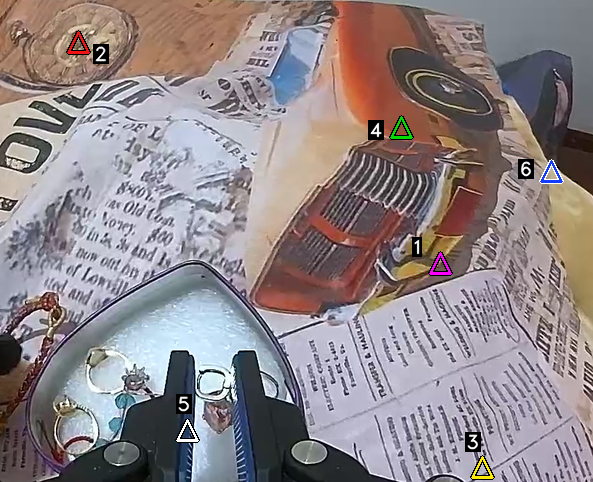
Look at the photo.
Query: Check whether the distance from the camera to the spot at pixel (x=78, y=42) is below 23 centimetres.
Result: No
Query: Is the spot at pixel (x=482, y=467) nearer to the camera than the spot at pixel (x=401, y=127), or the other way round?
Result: The spot at pixel (x=482, y=467)
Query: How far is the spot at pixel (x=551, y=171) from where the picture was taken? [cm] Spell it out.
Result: Forty centimetres
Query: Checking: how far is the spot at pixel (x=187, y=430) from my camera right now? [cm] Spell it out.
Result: Eight centimetres
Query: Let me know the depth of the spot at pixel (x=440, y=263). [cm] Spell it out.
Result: Twenty-four centimetres
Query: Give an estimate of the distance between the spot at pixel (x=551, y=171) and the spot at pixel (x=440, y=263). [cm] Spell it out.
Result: Twenty-six centimetres
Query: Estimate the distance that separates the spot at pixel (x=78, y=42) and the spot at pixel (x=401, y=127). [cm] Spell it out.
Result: Thirty-six centimetres
